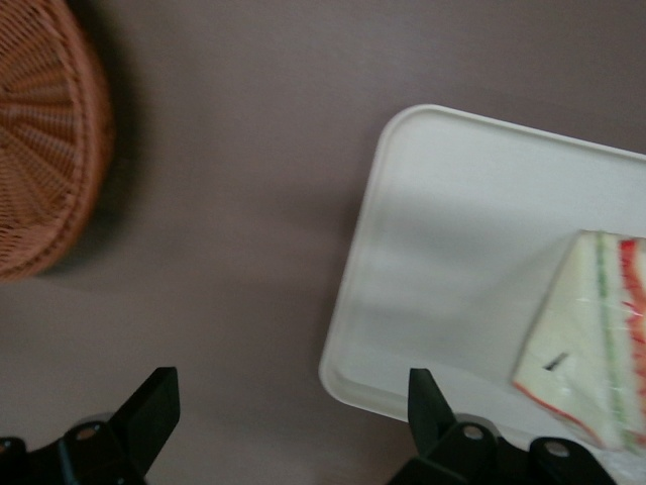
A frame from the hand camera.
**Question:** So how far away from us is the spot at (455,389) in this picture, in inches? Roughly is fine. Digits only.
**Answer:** 14

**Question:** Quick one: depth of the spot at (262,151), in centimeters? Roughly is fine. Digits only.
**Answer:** 32

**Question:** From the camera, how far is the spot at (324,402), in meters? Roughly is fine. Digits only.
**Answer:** 0.38

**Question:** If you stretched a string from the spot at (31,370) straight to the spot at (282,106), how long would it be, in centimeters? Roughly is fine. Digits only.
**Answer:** 40

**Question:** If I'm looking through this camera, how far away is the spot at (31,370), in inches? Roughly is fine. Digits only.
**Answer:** 17

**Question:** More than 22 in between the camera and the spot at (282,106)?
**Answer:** no

